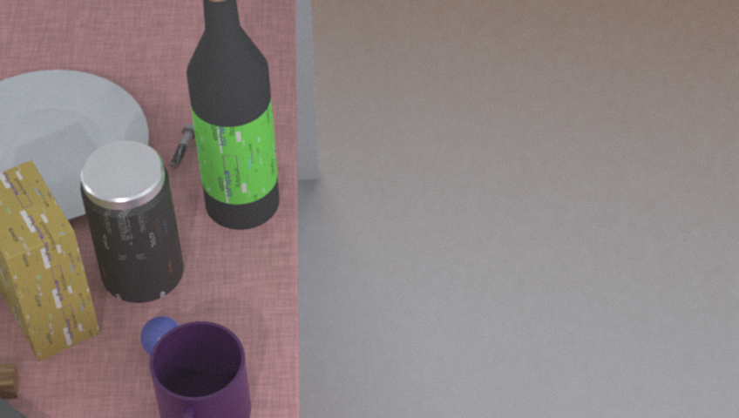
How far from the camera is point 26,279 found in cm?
127.6

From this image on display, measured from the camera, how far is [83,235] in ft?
4.795

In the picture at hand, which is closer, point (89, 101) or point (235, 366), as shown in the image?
point (235, 366)

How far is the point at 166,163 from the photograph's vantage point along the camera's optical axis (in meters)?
1.523

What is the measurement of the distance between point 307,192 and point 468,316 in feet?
1.222

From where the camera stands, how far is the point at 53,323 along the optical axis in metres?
1.336

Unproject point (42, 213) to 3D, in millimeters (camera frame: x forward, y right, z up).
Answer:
(1277, -287, -4)

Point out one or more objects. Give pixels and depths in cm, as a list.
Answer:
- bolt [182, 145]: 152.3 cm
- box [42, 266]: 127.4 cm

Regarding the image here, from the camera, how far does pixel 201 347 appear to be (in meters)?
1.320

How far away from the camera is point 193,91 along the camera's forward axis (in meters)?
1.337

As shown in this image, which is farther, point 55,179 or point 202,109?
point 55,179

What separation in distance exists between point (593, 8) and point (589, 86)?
0.212 meters

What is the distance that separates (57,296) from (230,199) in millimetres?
206

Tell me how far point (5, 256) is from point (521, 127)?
57.84 inches

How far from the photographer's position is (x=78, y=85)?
1.580m

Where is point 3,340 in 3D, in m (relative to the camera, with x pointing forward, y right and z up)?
(1.379, -0.347, -0.125)

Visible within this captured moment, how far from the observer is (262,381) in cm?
134.7
